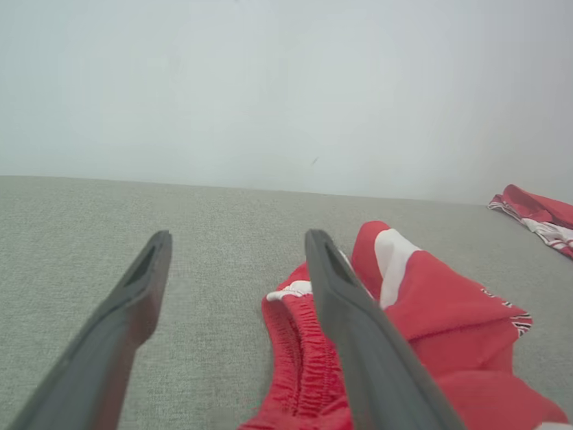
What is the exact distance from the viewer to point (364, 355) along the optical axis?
0.242 feet

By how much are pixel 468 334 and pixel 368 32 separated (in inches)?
20.58

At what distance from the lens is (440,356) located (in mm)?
205

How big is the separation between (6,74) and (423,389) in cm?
63.8

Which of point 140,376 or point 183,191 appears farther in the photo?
point 183,191

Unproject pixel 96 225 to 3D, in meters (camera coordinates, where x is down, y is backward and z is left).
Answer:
(0.010, -0.304, 0.188)

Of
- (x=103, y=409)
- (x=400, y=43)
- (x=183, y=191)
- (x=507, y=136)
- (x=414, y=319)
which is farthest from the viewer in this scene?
(x=507, y=136)

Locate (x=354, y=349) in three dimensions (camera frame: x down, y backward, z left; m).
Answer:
(0.031, -0.077, -0.015)

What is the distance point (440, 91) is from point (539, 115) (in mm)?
249

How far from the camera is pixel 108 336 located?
65mm

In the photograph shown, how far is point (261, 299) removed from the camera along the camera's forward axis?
0.871 feet

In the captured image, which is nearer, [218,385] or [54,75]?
[218,385]

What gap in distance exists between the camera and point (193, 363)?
0.20 metres

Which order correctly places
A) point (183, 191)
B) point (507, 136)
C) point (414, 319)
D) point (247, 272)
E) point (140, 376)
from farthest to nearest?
point (507, 136)
point (183, 191)
point (247, 272)
point (414, 319)
point (140, 376)

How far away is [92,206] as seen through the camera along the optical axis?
0.34m

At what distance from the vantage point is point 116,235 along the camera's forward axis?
29.6 centimetres

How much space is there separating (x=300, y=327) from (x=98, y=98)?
0.49m

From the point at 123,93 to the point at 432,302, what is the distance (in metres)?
0.52

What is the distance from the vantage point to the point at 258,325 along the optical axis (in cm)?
24.4

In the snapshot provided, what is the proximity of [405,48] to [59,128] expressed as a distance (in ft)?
1.97

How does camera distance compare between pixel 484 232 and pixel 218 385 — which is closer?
pixel 218 385

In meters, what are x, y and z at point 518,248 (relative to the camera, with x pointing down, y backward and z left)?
(0.043, -0.462, -0.294)

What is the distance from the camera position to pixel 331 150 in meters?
0.66
